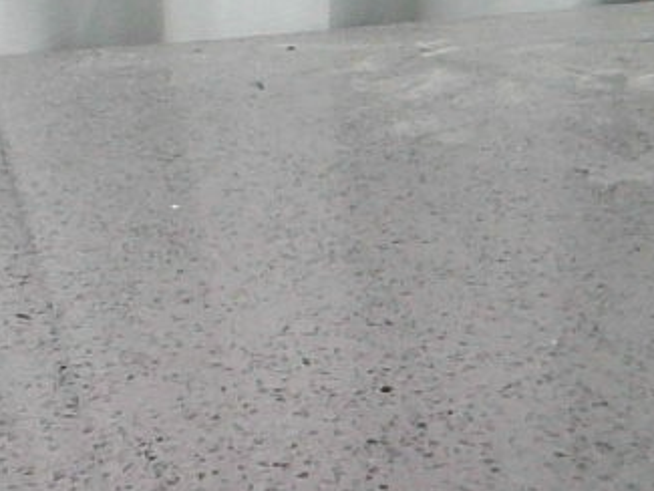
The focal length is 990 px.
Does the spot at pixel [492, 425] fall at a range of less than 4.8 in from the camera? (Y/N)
N
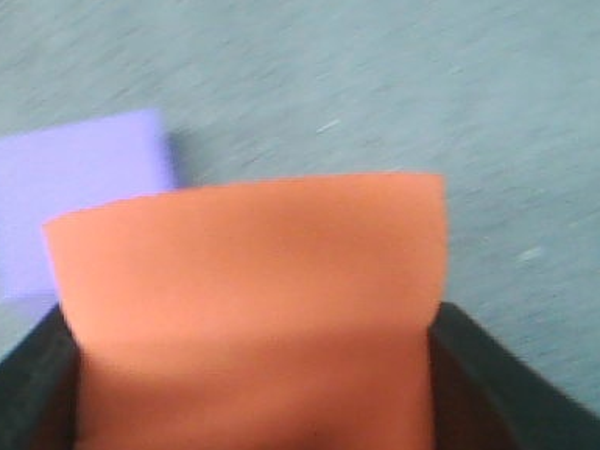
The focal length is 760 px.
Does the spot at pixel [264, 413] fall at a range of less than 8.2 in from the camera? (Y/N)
Y
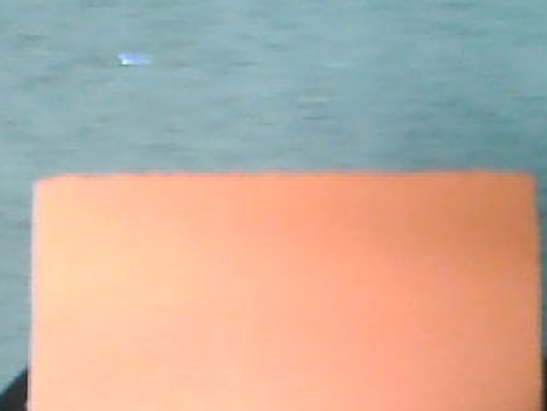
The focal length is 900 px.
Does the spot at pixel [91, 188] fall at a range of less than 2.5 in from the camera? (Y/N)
N
